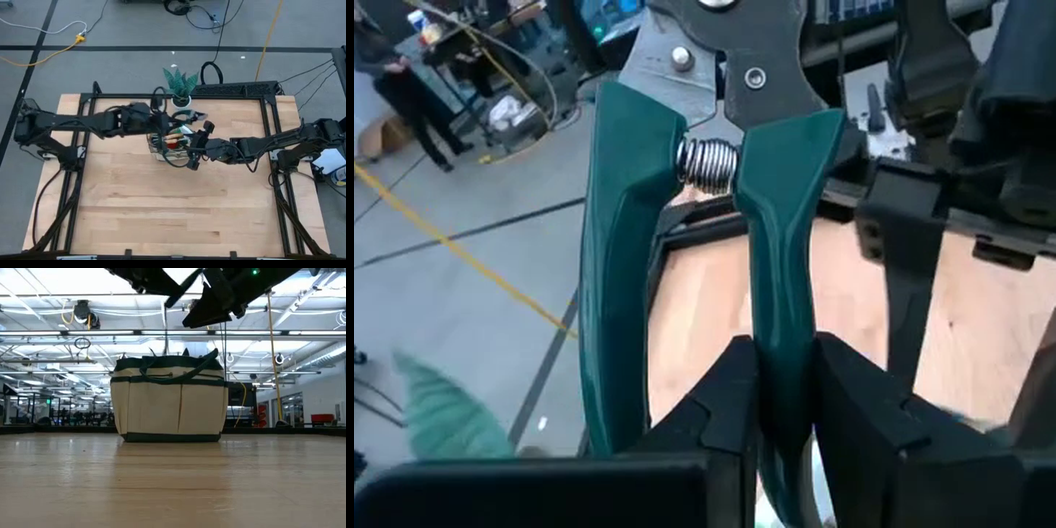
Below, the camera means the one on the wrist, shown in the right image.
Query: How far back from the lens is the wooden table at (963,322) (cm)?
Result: About 39.9 cm.
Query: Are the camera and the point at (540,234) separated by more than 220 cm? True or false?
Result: True.
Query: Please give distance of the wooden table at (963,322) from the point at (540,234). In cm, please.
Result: About 287.4 cm.
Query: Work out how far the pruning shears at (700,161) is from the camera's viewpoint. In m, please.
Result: About 0.107 m.
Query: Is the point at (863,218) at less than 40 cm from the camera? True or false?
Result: True.
